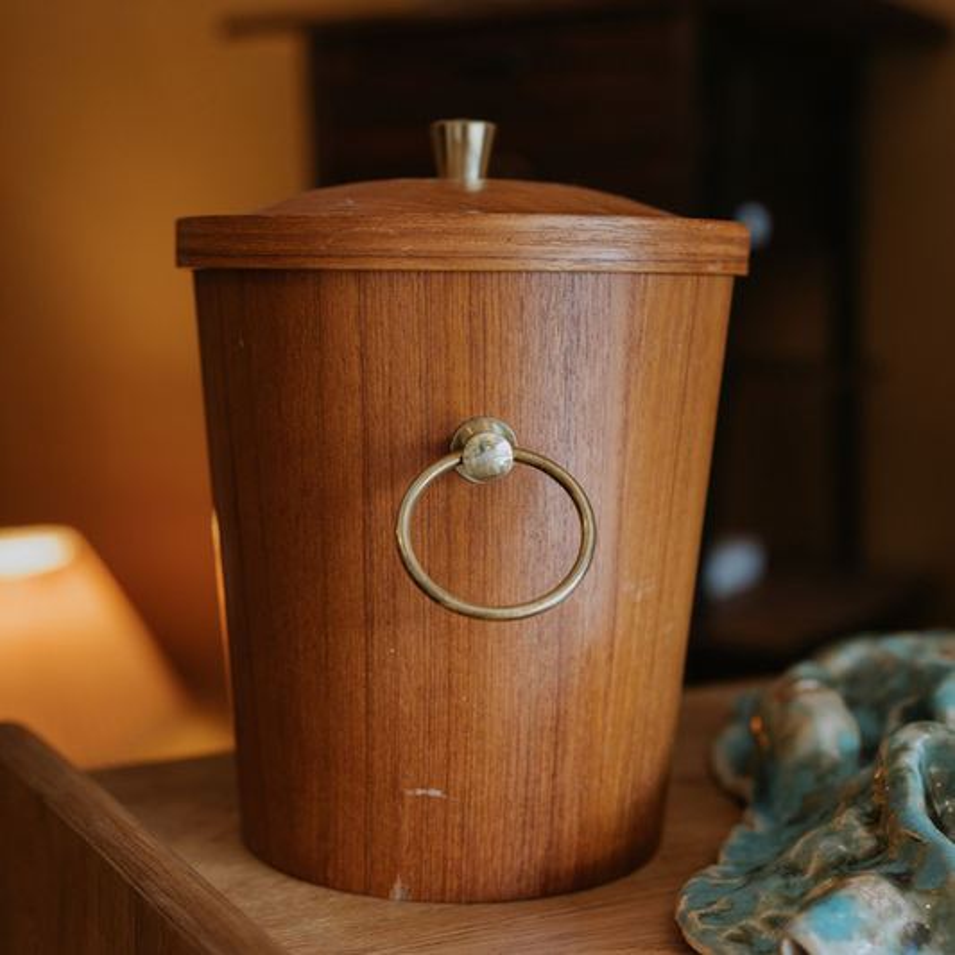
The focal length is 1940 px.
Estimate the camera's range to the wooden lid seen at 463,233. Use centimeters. 59.8 centimeters
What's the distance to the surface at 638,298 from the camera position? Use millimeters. 622 millimeters
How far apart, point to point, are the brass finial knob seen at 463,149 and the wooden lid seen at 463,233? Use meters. 0.073 meters
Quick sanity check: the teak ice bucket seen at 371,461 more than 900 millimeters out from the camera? No
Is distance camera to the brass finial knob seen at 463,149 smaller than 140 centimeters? Yes
